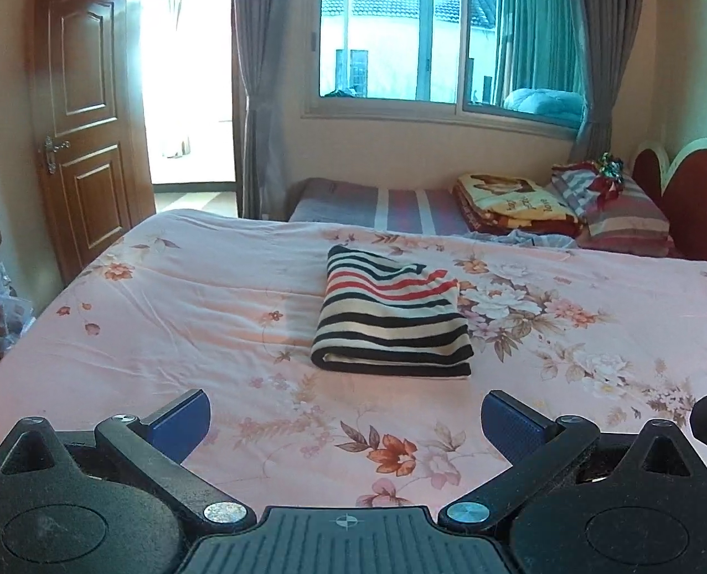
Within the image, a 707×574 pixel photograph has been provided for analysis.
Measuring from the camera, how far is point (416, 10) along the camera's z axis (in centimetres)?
188.9

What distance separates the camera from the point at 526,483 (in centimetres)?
6.7

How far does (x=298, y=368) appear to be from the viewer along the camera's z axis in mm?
536

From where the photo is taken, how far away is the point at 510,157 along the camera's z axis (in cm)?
209.7

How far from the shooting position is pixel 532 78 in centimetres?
209.2

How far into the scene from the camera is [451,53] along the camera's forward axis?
78.32 inches

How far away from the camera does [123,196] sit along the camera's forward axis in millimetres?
2143

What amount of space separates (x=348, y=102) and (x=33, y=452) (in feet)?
7.31

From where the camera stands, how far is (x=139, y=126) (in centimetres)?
220.1

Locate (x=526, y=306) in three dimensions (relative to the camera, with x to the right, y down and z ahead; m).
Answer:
(0.312, 0.033, 0.702)

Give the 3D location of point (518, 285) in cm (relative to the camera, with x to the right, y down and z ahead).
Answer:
(32.0, -0.4, 75.9)

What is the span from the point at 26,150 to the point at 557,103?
3003 millimetres

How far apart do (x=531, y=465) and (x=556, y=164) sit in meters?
2.43

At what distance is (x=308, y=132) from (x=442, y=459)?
1.98 metres

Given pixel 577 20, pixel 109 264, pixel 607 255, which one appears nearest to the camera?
pixel 109 264

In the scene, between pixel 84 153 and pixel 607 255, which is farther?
pixel 84 153

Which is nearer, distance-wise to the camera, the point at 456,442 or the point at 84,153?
the point at 456,442

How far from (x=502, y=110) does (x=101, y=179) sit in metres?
2.28

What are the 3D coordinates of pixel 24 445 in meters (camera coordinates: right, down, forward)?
(-0.075, 0.036, 0.067)

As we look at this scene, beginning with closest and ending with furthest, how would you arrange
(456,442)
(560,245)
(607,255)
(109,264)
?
(456,442)
(109,264)
(607,255)
(560,245)

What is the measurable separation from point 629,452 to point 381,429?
0.41 meters

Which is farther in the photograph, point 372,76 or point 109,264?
point 372,76

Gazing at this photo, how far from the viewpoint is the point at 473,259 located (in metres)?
0.82
